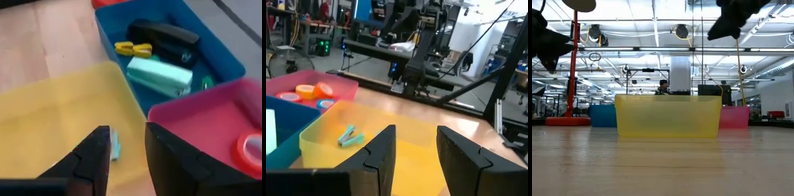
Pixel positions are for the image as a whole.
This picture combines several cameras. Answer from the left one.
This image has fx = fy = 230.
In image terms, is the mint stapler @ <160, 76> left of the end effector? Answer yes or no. no
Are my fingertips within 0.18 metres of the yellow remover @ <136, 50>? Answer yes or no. no
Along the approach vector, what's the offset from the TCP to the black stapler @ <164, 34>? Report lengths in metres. That'd be 0.348 metres.
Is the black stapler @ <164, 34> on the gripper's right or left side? I'd say right.
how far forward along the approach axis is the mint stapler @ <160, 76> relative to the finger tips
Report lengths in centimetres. 27.6 centimetres more.
